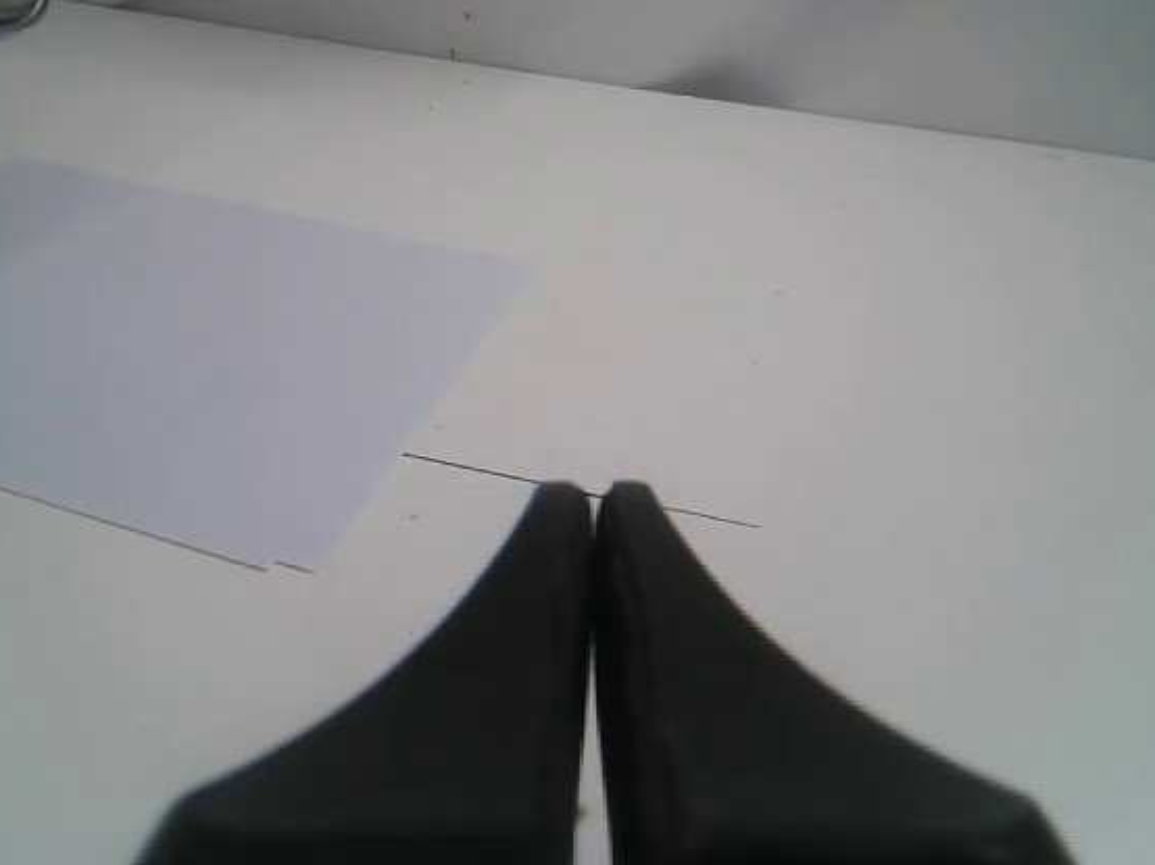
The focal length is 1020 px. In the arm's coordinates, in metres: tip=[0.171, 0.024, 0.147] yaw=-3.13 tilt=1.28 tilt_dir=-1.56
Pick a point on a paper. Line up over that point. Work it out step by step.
Paper: pixel (165, 334)
Where the gripper would land: below the picture
Gap right in the picture ≈ -0.171 m
Gap up in the picture ≈ 0.277 m
Picture right, in the arm's axes = (cos(yaw), sin(yaw)) = (cos(-3.13), sin(-3.13)) = (-1.000, -0.012)
Picture up, in the arm's axes = (-sin(yaw), cos(yaw)) = (0.012, -1.000)
Move = gap right × picture right + gap up × picture up = -0.171 × (-1.000, -0.012) + 0.277 × (0.012, -1.000) = (0.174, -0.275) m
Target = tip + move = (0.171, 0.024) + (0.174, -0.275) = (0.345, -0.251) m
Length of the move = √(0.174² + (-0.275)²) = 0.325 m
Lined up before the move (within 0.02 m)? 0.325 ≥ 0.02, so no
